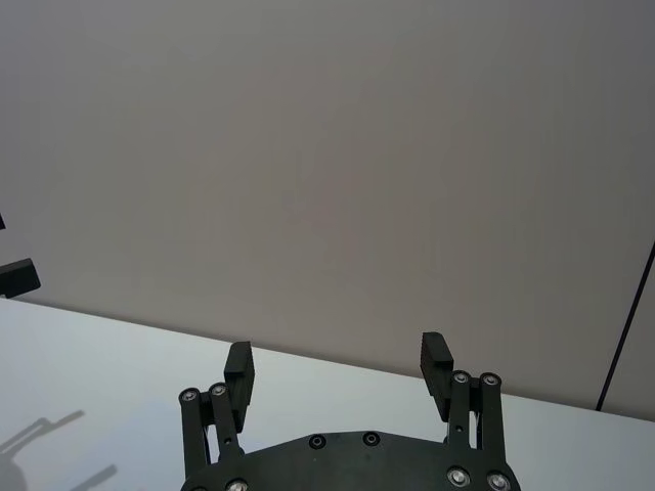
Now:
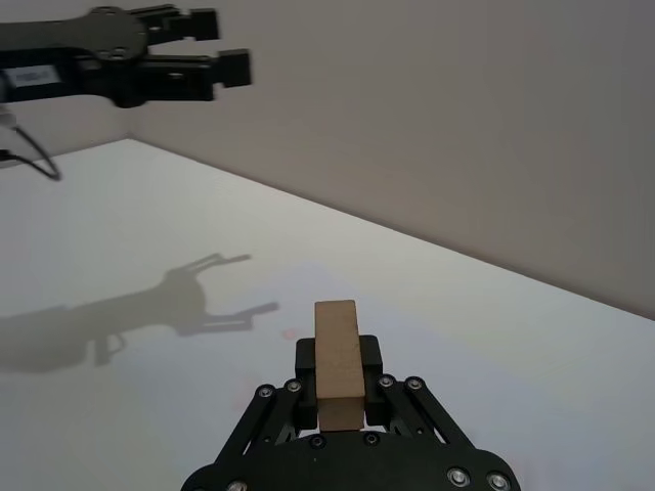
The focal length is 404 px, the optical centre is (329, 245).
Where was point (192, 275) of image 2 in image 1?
[9, 457]
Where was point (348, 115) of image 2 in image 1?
[175, 244]
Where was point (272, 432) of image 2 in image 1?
on the gripper
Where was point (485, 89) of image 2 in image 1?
[288, 217]
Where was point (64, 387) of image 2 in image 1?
out of view
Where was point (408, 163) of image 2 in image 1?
[238, 281]
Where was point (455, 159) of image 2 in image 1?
[278, 274]
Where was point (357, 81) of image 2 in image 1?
[177, 214]
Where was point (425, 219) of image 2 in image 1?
[264, 328]
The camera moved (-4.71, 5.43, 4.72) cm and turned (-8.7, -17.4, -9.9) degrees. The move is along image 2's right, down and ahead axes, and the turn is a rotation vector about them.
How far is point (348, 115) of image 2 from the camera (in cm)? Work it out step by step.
Match in image 1: (175, 244)
Lens distortion: small
With the camera's turn undone = (175, 244) rotated by (8.7, 17.4, 9.9) degrees = (310, 169)
Parallax in y = 169 - 115 = 54 px
Pixels from centre = 169 - 245 = -76 px
Depth = (focal length * move down - pixels from centre * move ahead) / parallax = (404 * 5.43 - (-76) * 4.72) / 54 = (2193.72 - (-358.72)) / 54 = 2552.44 / 54 = 47.3 cm
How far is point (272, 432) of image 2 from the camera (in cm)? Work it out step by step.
Match in image 1: it moves with the camera, so can't triangulate
Depth by eye ≈ 12.1 cm
